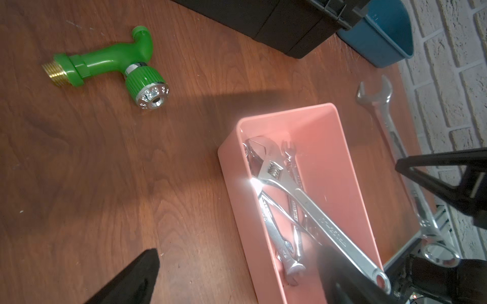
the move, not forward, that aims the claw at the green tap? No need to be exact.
Left by 12 centimetres and up by 9 centimetres.

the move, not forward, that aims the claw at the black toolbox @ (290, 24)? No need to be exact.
Right by 7 centimetres and up by 13 centimetres.

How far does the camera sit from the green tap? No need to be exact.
About 18 centimetres.

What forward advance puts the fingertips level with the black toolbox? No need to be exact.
About 25 centimetres.

